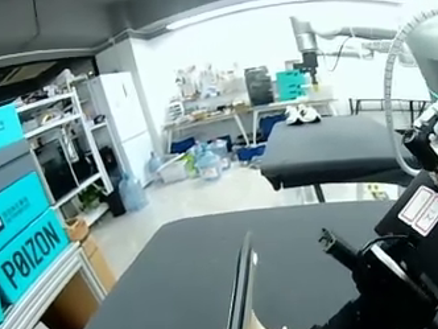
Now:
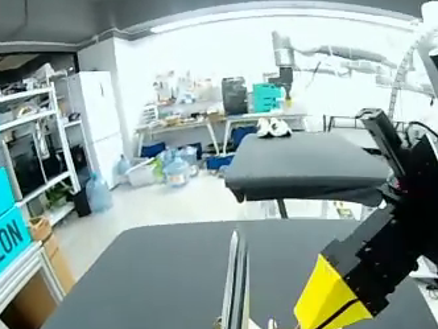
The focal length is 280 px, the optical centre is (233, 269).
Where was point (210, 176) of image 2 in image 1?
[242, 167]
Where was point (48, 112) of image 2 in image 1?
[72, 117]
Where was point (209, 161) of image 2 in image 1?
[240, 153]
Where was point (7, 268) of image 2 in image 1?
[46, 271]
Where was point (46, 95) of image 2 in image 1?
[69, 100]
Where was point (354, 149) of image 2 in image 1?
[383, 130]
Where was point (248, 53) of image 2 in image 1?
[268, 41]
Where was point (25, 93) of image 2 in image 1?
[47, 100]
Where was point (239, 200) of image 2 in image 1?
[276, 187]
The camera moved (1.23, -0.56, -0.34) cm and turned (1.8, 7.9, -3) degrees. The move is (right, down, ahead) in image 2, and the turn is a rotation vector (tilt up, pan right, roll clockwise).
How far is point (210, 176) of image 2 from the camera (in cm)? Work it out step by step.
In image 1: (242, 167)
Lens distortion: too large to triangulate
Depth ≈ 407.8 cm
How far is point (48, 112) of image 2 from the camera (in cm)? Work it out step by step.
In image 1: (72, 117)
Lens distortion: too large to triangulate
Depth ≈ 252.5 cm
